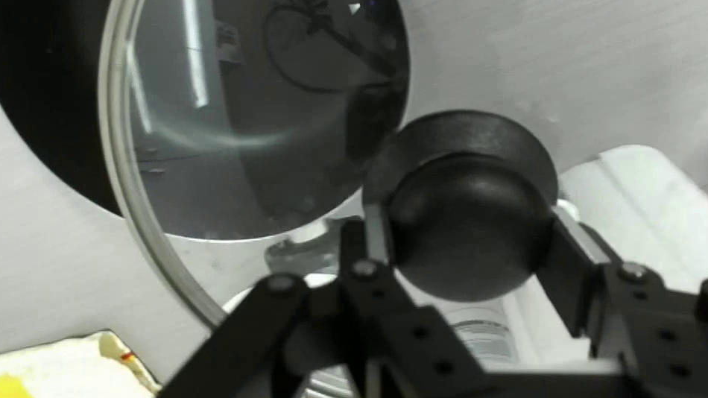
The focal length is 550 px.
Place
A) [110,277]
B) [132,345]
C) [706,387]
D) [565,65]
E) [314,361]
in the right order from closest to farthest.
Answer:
[706,387] → [314,361] → [565,65] → [110,277] → [132,345]

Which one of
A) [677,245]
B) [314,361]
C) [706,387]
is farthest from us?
[677,245]

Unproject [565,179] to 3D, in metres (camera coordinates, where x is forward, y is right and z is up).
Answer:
(0.471, 0.183, 0.017)

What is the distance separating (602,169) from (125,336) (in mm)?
529

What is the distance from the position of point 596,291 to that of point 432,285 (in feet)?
0.15

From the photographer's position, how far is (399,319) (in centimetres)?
10.1

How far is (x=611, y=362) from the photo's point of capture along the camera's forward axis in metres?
0.11

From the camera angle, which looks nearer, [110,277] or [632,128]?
[632,128]

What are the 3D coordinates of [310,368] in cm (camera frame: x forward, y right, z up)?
(11.8, -0.9, -3.6)

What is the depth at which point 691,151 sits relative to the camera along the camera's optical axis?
474mm

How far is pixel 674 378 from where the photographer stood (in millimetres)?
86

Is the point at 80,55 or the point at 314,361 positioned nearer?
the point at 314,361

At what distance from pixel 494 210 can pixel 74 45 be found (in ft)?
1.20

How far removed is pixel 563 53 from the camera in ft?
1.37

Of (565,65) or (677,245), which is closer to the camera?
(677,245)

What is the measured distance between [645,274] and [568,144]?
368mm

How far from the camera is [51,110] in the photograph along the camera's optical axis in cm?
39.4

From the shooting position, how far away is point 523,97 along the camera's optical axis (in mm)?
440

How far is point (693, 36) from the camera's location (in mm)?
409

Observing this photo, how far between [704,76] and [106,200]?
47.9 cm

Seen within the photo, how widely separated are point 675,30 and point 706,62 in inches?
1.66

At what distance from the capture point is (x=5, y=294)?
0.58m

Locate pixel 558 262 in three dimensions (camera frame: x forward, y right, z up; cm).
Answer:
(15.1, 5.7, -1.8)
